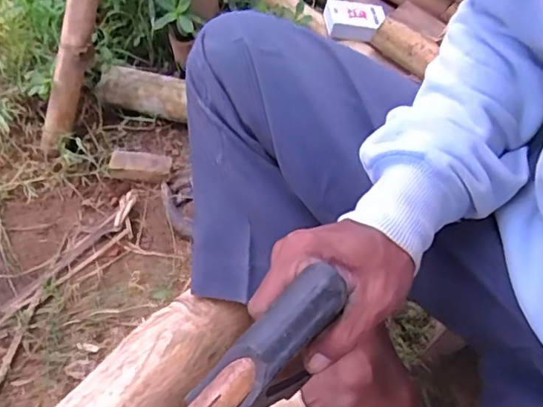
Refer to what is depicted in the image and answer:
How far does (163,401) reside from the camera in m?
0.54

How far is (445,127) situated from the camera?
38.1cm

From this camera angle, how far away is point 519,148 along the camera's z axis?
40.7cm

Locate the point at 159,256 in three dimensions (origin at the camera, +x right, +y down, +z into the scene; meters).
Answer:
(-0.154, 0.074, 0.772)

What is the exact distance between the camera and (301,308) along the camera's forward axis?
31.5 cm

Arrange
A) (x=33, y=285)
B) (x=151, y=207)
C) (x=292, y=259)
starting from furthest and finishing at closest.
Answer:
1. (x=151, y=207)
2. (x=33, y=285)
3. (x=292, y=259)

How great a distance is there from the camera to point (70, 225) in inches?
31.18

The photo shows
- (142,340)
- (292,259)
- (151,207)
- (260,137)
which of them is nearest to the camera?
(292,259)

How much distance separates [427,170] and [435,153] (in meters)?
0.01

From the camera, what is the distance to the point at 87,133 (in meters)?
0.86

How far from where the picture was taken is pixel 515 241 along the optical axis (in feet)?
1.33

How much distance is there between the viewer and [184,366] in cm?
55.5

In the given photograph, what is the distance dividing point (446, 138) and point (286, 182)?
15.6 centimetres

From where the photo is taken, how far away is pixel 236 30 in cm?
47.6

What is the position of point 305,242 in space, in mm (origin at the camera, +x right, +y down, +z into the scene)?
(21, 24, 338)

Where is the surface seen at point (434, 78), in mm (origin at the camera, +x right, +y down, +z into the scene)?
(123, -94, 420)

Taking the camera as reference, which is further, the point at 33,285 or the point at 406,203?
the point at 33,285

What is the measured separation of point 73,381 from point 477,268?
0.50 meters

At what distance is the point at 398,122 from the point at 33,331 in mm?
541

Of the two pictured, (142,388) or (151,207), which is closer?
(142,388)

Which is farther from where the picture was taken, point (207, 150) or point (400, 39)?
point (400, 39)

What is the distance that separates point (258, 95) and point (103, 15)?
49.7cm

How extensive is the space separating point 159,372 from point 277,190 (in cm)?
21.4
